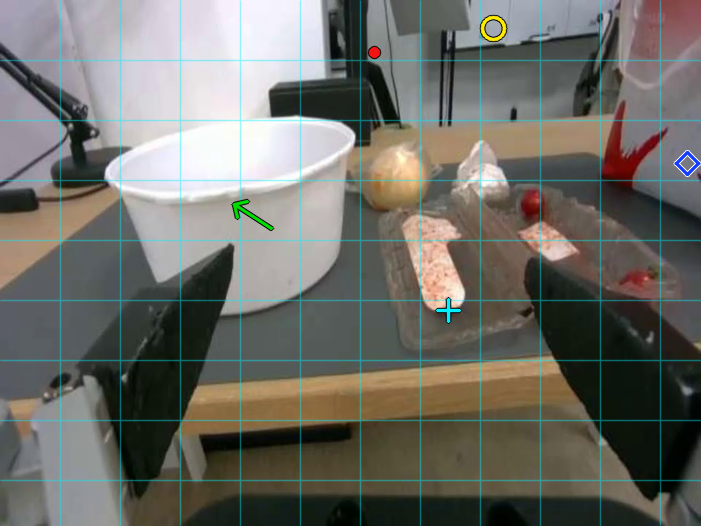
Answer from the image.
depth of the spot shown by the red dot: 284 cm
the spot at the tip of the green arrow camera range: 25 cm
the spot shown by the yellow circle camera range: 274 cm
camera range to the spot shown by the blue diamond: 37 cm
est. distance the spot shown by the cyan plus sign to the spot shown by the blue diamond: 31 cm
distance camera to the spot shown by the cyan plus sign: 28 cm
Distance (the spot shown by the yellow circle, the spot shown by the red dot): 93 cm
